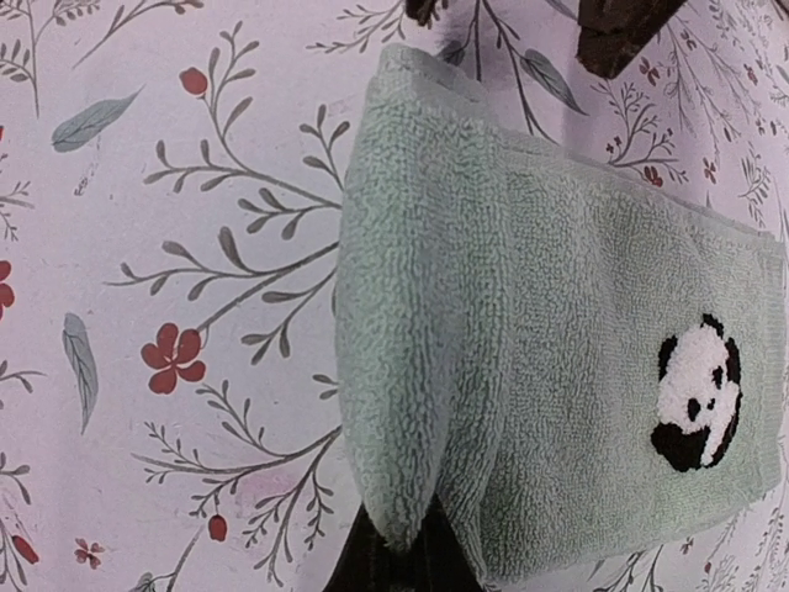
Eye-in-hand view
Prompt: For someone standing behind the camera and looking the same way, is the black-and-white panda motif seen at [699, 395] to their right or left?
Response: right

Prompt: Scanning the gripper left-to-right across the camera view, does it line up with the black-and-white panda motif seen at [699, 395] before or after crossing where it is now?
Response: after

